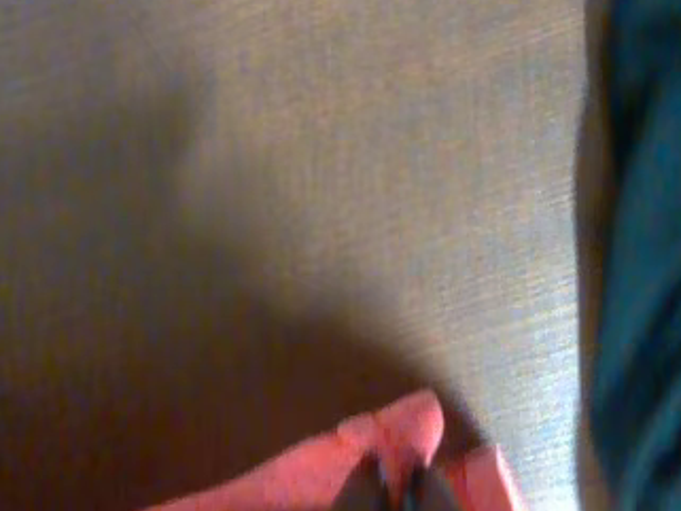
the spot at pixel column 319, row 331 distance from viewpoint: 186 mm.
the spot at pixel column 249, row 37 range from camera: 176 mm.
the spot at pixel column 588, row 507 camera depth: 186 mm.
measured distance the spot at pixel column 109, row 102 to the spot at pixel column 319, row 331: 81 mm.
measured depth of the spot at pixel column 334, row 344: 186 mm.
the spot at pixel column 382, row 124 distance from lens: 176 mm.
the spot at pixel column 3, row 227 observed depth: 191 mm.
sensor-to-spot at pixel column 109, row 102 distance: 183 mm.
